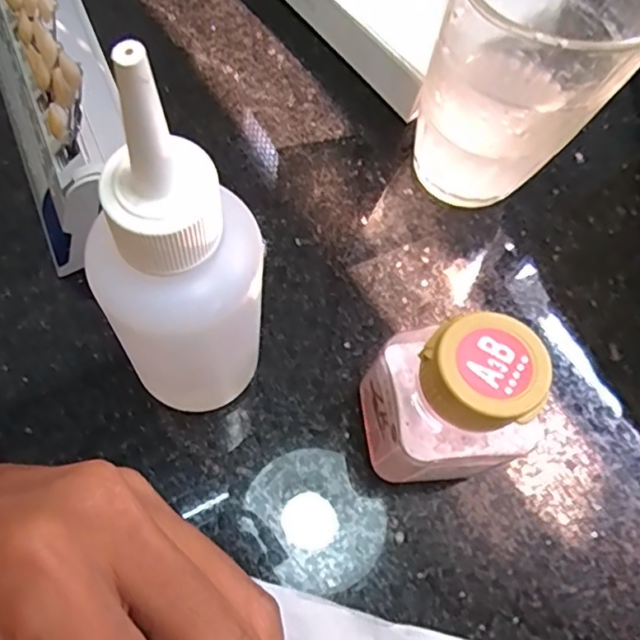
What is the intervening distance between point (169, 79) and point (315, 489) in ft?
0.66

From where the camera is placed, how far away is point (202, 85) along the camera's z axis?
279mm

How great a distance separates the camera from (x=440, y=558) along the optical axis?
212 mm

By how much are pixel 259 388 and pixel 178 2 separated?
209 millimetres

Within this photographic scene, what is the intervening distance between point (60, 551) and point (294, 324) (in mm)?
138

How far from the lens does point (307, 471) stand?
217mm

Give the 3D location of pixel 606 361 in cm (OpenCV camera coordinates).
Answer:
(10.6, 1.6, 25.0)

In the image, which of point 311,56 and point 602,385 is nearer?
point 602,385

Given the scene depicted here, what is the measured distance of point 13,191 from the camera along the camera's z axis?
243 millimetres

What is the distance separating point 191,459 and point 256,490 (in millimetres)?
26

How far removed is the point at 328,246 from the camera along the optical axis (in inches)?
10.06

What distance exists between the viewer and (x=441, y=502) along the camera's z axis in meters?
0.22

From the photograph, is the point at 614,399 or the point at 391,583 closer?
the point at 391,583

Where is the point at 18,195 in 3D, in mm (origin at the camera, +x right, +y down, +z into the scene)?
(-133, -55, 243)

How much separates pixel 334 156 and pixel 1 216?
5.90 inches

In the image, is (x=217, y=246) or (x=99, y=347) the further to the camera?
(x=99, y=347)

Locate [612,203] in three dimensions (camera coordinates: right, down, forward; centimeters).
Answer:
(12.0, -4.9, 27.9)

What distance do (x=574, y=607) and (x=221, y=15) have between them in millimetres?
294

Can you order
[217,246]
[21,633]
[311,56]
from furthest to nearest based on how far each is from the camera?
[311,56] > [217,246] > [21,633]

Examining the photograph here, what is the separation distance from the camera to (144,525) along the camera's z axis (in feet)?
0.44

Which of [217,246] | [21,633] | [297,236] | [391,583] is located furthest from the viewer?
[297,236]

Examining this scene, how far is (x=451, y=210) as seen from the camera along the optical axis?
26.9 cm

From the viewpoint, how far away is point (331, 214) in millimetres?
261
